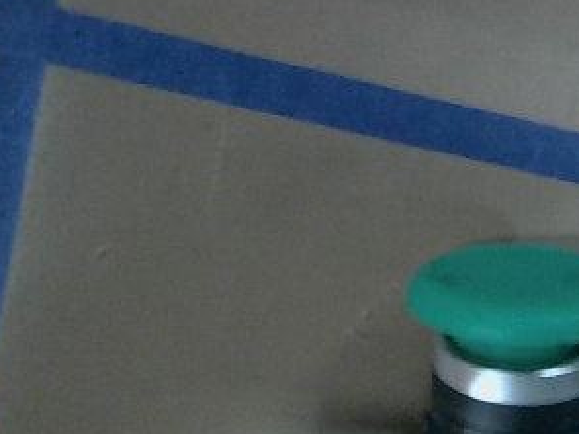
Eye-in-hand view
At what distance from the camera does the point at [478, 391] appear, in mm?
About 149 millimeters.
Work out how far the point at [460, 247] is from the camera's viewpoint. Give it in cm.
About 17.8 centimeters.
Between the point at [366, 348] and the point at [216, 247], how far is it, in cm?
About 3.6 centimeters.
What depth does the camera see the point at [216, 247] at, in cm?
About 17.3 centimeters.
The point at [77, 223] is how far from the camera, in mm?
About 170 millimeters.
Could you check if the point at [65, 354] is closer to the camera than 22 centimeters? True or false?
True.
